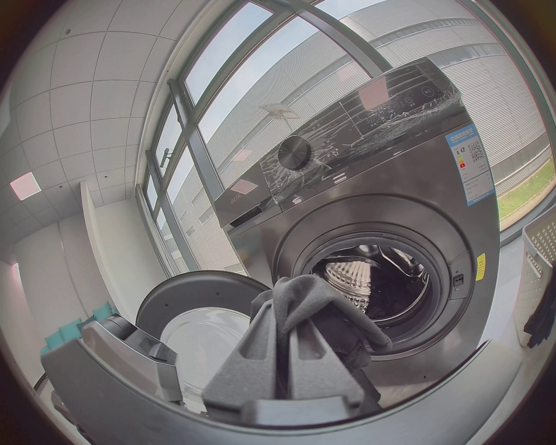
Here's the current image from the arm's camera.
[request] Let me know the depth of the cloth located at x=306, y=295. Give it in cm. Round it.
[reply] Depth: 8 centimetres.
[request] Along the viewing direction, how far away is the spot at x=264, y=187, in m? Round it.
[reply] I'd estimate 0.30 metres.
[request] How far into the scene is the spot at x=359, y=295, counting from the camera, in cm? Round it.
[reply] That's 53 centimetres.
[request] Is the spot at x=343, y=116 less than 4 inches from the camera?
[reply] No.
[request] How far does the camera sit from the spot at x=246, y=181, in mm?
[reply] 332 millimetres, roughly.
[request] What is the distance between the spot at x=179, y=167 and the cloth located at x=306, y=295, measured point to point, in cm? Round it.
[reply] Somewhere around 236 centimetres.
